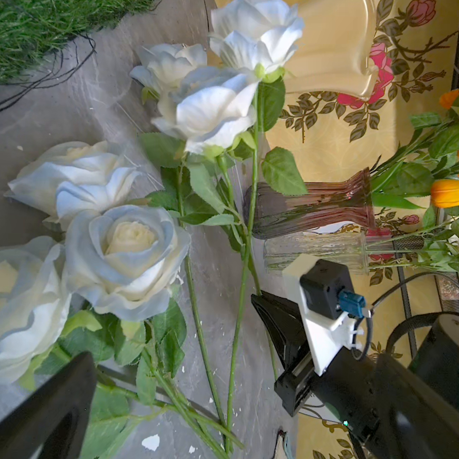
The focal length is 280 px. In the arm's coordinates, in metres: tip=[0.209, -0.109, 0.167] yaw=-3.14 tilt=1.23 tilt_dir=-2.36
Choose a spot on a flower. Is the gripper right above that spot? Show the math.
Flower: pixel (127, 246)
Spot straight below the gripper: (41, 342)
Gap right in the image ≈ 0.029 m
Gap up in the image ≈ 0.047 m
Image right, in the arm's axes = (cos(yaw), sin(yaw)) = (cos(-3.14), sin(-3.14)) = (-1.000, -0.002)
Image up, in the arm's axes = (-sin(yaw), cos(yaw)) = (0.002, -1.000)
Move = gap right * image right + gap up * image up = 0.029 * (-1.000, -0.002) + 0.047 * (0.002, -1.000) = (-0.029, -0.047) m
Target = tip + move = (0.209, -0.109) + (-0.029, -0.047) = (0.180, -0.156) m
Length of the move = sqrt((-0.029)^2 + (-0.047)^2) = 0.055 m
Lined up (within 0.02 m)? 0.055 >= 0.02, so no
